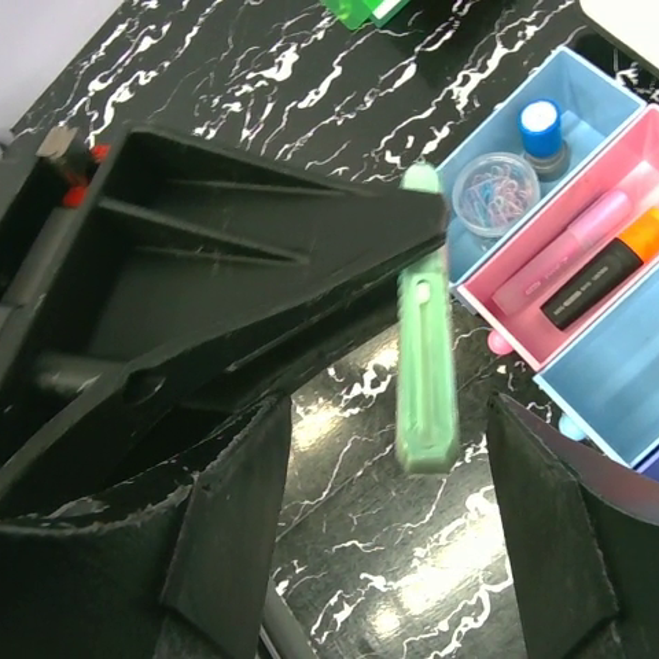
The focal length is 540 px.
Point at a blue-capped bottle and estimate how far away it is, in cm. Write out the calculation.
Location: (545, 147)
Edges: (524, 145), (562, 136)
Size in pixels = √((562 - 524)² + (145 - 136)²) = 39 px
Actual size ≈ 2.7 cm
Depth = focal length × actual size / size in pixels = 540 × 2.7 / 39 = 37.4 cm
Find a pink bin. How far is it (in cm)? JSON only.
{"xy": [658, 161], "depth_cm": 37.6}
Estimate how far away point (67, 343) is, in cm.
11.4
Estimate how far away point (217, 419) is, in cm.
14.1
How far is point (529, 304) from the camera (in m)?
0.399
